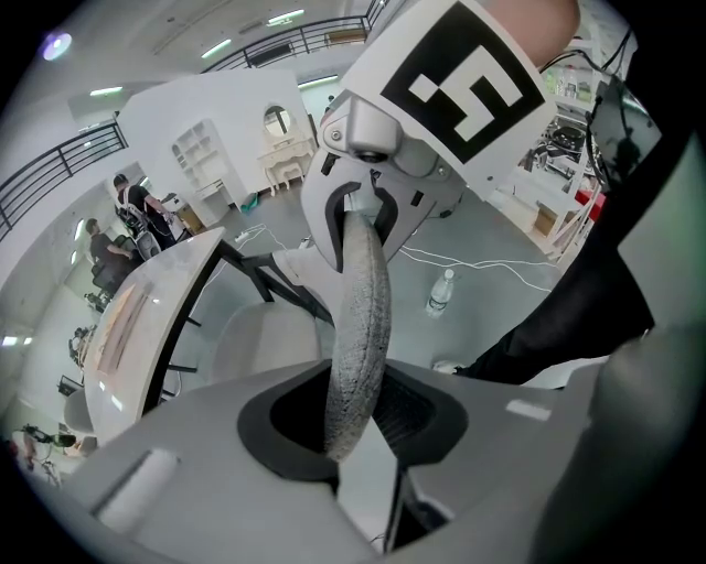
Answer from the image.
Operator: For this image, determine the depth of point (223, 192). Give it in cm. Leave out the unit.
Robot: 266.8
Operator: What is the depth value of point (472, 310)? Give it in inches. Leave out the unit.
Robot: 32.5
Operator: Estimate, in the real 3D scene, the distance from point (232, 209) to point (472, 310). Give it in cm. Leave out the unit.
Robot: 409.9
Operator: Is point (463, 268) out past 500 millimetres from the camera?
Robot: Yes.
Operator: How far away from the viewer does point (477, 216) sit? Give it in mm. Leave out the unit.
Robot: 1280
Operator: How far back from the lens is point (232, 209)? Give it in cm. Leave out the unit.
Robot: 291.8
